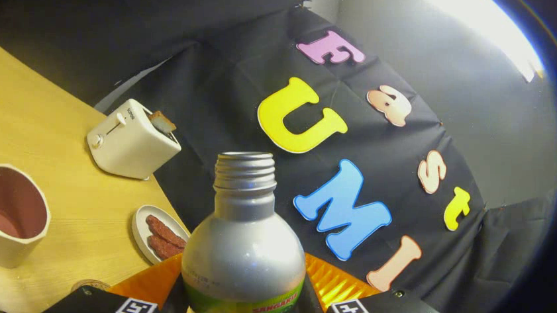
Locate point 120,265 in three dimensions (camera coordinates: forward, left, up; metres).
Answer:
(0.225, 0.235, -0.192)

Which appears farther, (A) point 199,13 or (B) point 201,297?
(A) point 199,13

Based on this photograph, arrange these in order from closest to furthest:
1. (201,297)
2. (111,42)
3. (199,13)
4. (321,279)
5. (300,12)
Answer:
(201,297) < (321,279) < (111,42) < (199,13) < (300,12)

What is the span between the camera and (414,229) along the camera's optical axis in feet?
2.46

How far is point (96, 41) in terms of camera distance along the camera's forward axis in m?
0.51

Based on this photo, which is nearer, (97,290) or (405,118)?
(97,290)

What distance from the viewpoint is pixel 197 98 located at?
83.6 centimetres

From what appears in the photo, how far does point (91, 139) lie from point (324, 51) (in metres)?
1.10

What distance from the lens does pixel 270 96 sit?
856mm

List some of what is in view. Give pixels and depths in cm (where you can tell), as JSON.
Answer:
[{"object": "pale wooden table", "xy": [30, 120]}, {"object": "toaster", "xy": [132, 141], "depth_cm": 37.6}, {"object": "uncapped silver bottle", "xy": [242, 267], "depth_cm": 7.9}, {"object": "cup", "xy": [10, 213]}, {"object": "wall", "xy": [209, 22], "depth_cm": 86.2}]

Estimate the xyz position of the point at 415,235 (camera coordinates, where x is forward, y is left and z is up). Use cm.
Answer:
(74.0, -61.3, -36.9)

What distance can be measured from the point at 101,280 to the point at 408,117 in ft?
4.04

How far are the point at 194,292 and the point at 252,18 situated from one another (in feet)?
4.49

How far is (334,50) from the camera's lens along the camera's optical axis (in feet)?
3.34

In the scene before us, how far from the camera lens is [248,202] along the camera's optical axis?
0.09 metres

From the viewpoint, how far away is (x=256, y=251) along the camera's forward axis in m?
0.08

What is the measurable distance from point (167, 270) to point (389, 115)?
1.05m

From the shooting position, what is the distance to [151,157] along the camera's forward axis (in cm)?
47.2
